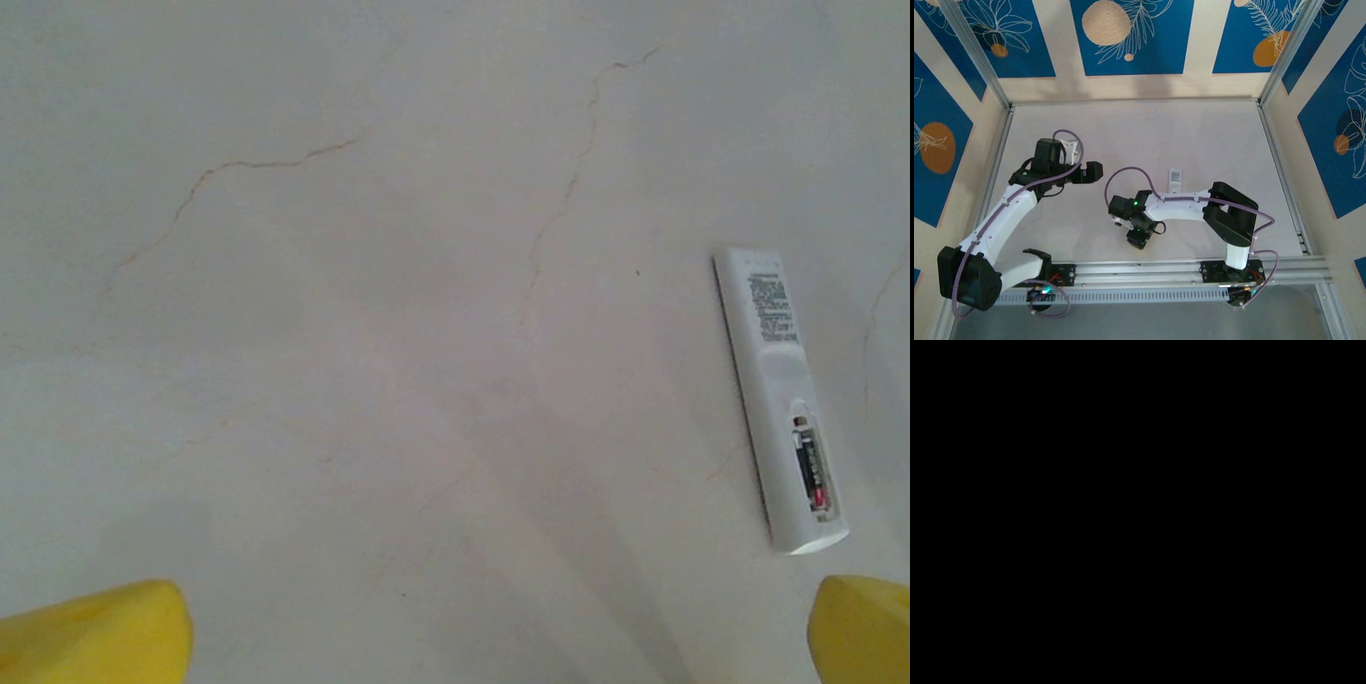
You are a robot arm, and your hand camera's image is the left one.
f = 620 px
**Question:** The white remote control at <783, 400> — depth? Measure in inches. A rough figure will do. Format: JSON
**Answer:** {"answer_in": 14}

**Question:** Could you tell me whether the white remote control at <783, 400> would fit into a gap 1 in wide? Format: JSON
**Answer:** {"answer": false}

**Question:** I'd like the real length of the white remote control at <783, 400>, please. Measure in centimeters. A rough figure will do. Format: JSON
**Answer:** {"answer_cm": 18}

